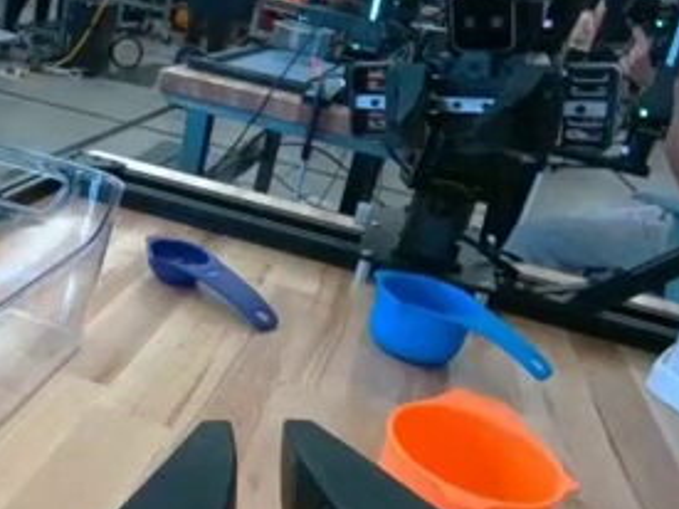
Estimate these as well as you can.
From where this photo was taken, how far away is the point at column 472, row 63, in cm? That's 60.4 cm.
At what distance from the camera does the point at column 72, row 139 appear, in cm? Around 360.7 cm.
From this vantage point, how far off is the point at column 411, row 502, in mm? Its depth is about 81 mm.
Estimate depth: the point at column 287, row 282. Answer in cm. 70.0 cm, roughly.
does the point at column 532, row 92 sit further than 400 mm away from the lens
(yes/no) yes
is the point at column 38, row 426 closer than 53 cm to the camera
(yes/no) yes
